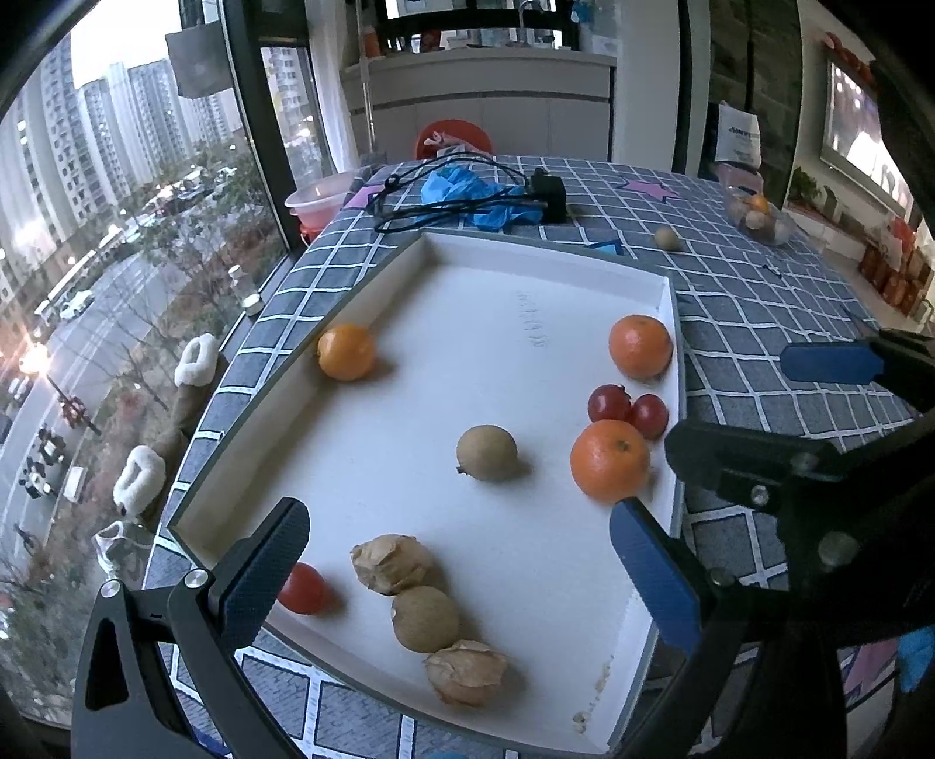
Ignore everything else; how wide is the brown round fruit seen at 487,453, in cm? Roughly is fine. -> I'd estimate 3 cm.
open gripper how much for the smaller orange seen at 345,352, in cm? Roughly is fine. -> I'd put it at 4 cm.
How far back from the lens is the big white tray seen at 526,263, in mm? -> Maybe 267 mm.
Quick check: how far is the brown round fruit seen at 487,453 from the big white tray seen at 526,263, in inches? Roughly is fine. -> Just about 7 in.
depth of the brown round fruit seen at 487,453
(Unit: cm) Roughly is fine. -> Estimated at 15 cm.
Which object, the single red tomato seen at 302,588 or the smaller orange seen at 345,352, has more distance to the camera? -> The smaller orange, by depth.
